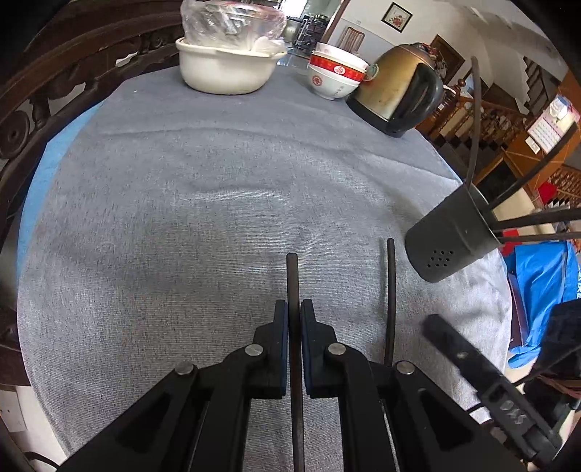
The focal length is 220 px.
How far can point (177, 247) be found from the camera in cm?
15.1

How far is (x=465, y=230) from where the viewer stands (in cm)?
16.5

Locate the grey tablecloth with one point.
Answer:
(218, 203)

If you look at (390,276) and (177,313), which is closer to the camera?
(177,313)

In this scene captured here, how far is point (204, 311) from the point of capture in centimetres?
13.7

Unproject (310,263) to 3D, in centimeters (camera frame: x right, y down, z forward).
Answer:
(1.7, 1.2, 18.4)

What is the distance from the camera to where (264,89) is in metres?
0.327

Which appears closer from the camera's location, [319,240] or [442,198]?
[319,240]

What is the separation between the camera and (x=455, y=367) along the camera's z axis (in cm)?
18.0

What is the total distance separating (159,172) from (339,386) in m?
0.214

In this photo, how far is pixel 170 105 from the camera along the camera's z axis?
0.752 feet

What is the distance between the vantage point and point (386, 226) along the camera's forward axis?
243mm

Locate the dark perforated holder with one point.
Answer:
(450, 240)

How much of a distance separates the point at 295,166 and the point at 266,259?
123 millimetres

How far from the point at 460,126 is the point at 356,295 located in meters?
3.575

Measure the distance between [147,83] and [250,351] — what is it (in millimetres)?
429

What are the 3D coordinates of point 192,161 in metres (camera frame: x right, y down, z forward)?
(-0.096, -0.087, 0.194)

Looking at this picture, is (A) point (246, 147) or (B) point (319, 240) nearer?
(B) point (319, 240)

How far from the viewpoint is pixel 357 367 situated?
6.6cm
